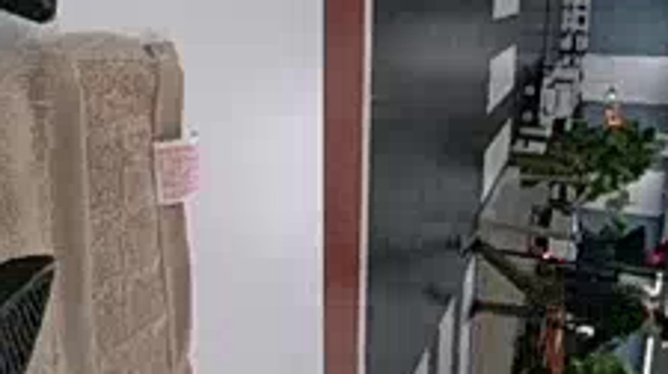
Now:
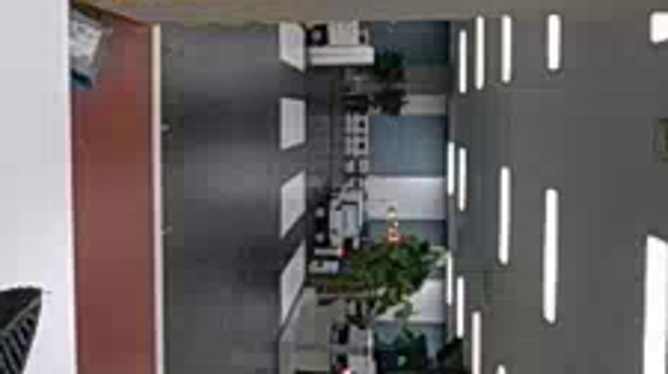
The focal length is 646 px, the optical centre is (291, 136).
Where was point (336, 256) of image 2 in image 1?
[544, 137]
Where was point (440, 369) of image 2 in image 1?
[658, 265]
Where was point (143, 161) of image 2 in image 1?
[354, 22]
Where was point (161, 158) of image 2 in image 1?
[372, 19]
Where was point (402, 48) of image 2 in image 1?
out of view
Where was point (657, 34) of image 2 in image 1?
out of view
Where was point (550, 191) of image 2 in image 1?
out of view
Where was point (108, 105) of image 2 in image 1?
out of view
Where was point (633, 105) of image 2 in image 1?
out of view
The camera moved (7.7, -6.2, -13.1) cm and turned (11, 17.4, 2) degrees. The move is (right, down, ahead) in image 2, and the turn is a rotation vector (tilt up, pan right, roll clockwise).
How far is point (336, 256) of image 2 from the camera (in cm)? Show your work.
Same point in image 1: (544, 137)
Lens distortion: small
Without the rotation = (544, 137) rotated by (-11, -17.4, -2) degrees = (340, 254)
Shift in x = 340 - 336 = 4 px, too small to triangulate
Depth by eye ≈ 928.1 cm
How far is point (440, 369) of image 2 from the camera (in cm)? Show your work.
Same point in image 1: (658, 265)
Lens distortion: small
Without the rotation = (658, 265) rotated by (-11, -17.4, -2) degrees = (448, 369)
Shift in x = 448 - 440 = 8 px, too small to triangulate
Depth by eye ≈ 643.6 cm
